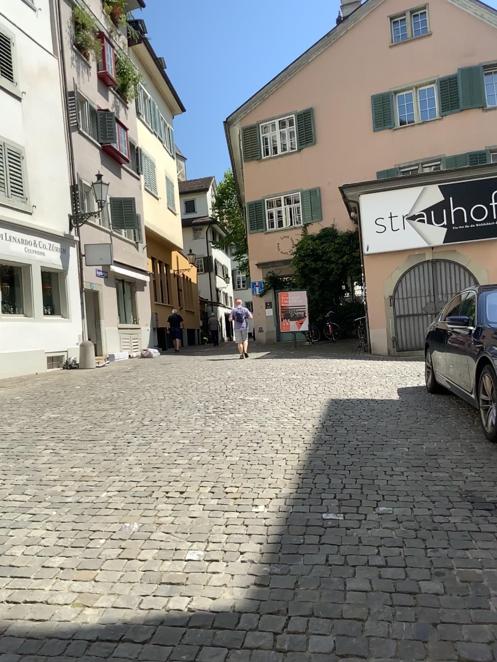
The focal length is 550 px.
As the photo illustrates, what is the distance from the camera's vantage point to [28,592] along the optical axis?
255 cm

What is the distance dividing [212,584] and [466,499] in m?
1.75

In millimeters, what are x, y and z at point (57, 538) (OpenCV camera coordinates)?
(-1101, 1195, 3158)

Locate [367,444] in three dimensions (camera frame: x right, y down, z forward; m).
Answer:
(1.02, 1.00, 4.77)

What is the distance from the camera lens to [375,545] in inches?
111

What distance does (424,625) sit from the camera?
215cm

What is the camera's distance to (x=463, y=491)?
3.55m

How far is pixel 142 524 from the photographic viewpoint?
3.23 metres

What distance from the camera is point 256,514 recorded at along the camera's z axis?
10.9 feet

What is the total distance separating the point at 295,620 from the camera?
2.22 metres

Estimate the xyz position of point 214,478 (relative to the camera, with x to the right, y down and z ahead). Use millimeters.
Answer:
(-256, 1102, 4074)

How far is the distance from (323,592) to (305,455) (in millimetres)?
2165

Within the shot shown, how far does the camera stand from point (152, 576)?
2611 millimetres

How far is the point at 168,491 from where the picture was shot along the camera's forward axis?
3814 millimetres
